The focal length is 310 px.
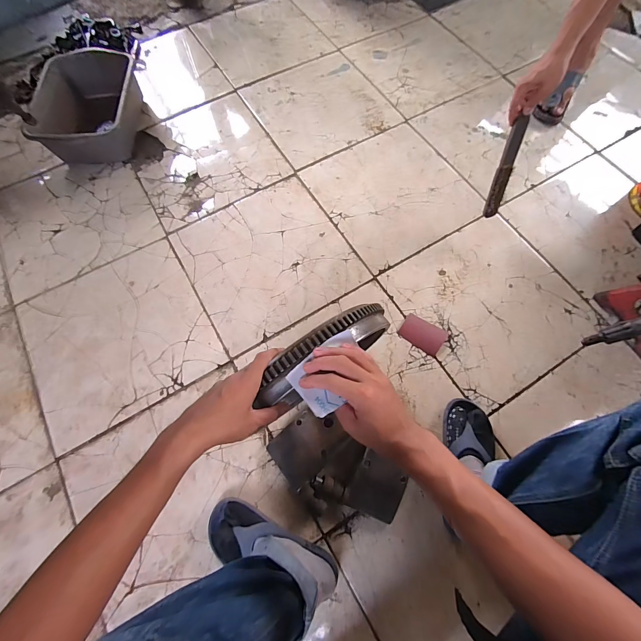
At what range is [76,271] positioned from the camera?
830 millimetres

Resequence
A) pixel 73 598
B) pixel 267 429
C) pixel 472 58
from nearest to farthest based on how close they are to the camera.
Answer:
pixel 73 598 → pixel 267 429 → pixel 472 58

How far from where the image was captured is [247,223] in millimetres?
856

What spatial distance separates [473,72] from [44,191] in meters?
1.39

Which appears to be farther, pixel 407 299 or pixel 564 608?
pixel 407 299

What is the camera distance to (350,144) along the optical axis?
3.120 ft

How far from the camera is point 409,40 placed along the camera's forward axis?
44.19 inches

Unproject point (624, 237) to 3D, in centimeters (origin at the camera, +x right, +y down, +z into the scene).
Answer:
(81.4, -22.2, 83.9)

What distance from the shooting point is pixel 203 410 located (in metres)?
0.33

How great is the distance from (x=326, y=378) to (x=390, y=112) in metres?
0.99

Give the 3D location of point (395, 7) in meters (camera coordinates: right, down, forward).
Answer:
(0.284, -1.189, 1.192)

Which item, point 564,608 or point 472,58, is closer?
point 564,608

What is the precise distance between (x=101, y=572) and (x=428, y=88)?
1.33 m

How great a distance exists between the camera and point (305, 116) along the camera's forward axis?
0.98m

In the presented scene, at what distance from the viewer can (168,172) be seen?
36.61 inches

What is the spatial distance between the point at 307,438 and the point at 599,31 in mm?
1327

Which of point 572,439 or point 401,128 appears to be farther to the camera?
point 401,128

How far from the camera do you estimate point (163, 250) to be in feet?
2.75

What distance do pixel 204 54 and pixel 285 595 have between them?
1.50 metres

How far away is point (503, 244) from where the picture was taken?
83.1 centimetres

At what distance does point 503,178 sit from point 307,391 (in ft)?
2.33

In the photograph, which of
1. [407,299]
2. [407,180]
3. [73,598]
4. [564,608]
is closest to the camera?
[73,598]

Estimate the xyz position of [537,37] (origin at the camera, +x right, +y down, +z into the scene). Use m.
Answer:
(0.767, -0.999, 1.108)
